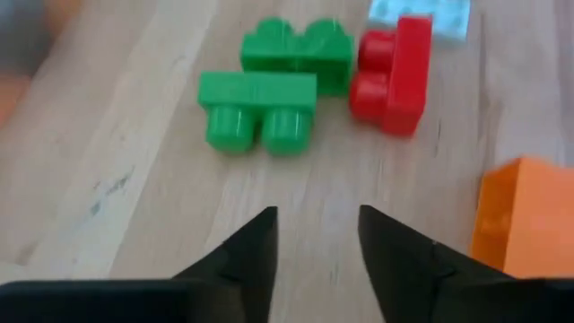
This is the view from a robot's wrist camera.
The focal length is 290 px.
Horizontal and vertical move so the jaws point at the green bricks located at (273,85) in metres? Number only. Use signs: + is left and up. -> (0.019, 0.042)
Would the green bricks located at (273,85) remain out ahead of the end effector after it moves 0.05 meters forward? (Y/N) -> Y.
